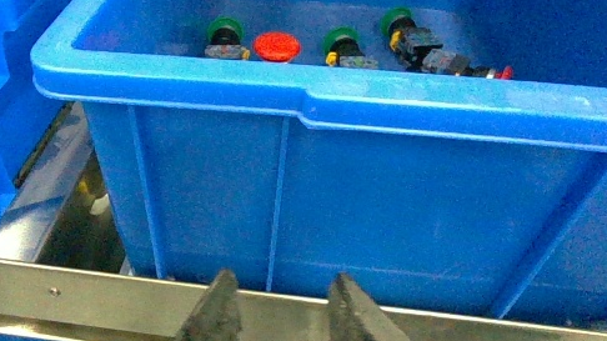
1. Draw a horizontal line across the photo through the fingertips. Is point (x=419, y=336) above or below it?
below
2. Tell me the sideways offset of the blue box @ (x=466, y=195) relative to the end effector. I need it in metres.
0.096 metres to the right
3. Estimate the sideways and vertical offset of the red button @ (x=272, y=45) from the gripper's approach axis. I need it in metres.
0.031 metres to the right and 0.068 metres down
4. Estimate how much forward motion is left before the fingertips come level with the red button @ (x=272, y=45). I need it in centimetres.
42.9 centimetres
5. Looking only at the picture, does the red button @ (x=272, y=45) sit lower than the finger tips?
no
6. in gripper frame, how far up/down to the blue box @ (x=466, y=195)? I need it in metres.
0.050 metres down
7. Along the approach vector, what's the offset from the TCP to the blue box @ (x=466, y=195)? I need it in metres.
0.113 metres
